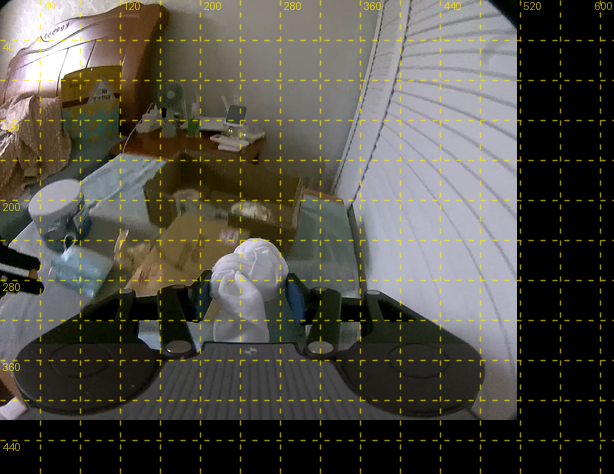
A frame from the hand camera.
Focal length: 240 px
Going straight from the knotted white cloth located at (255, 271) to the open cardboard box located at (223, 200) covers 310 millimetres.
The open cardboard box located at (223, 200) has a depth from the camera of 425 millimetres.
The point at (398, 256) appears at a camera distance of 256 millimetres.
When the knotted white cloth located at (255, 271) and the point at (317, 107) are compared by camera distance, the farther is the point at (317, 107).
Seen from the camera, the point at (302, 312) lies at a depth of 96 millimetres.
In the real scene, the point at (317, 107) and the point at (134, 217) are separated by 815 millimetres, point to point.
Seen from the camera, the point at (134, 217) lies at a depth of 367 millimetres.
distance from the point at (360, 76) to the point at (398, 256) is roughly 792 millimetres
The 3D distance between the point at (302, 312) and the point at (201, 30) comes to 1098 millimetres.
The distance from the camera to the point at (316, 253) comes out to 352 millimetres.
